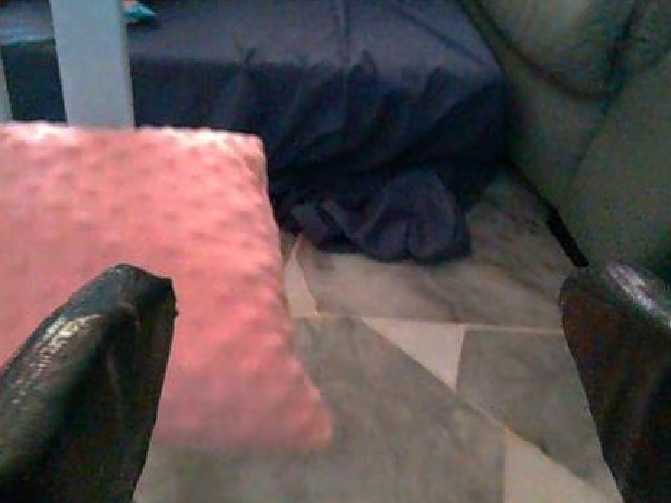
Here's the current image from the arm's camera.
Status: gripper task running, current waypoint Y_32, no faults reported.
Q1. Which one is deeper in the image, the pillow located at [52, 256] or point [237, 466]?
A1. Point [237, 466]

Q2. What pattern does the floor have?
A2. Marbled tiles with angular shapes

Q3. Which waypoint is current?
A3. The current waypoint is Y_32.

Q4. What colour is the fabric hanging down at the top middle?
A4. Dark navy blue

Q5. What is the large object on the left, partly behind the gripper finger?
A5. A pink pillow or cushion

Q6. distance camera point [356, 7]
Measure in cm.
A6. Around 93.5 centimeters

